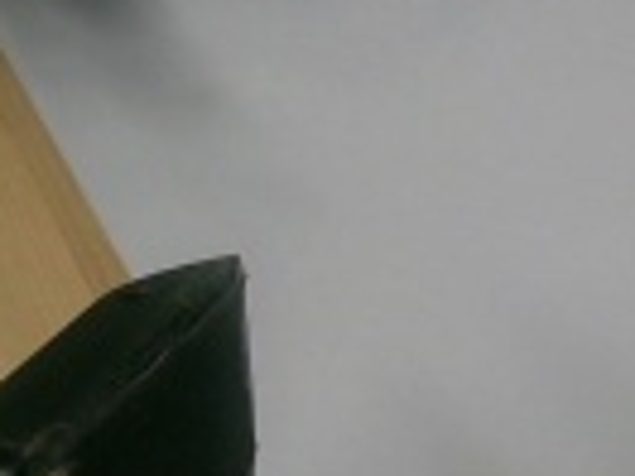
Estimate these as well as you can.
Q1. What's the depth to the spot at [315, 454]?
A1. 20.7 centimeters

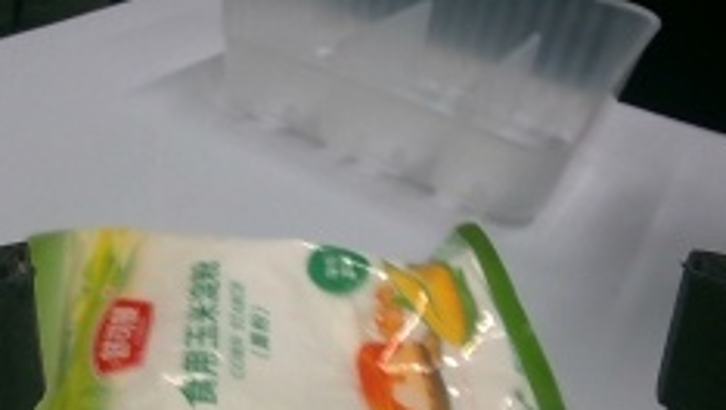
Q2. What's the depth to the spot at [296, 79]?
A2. 40.0 centimeters

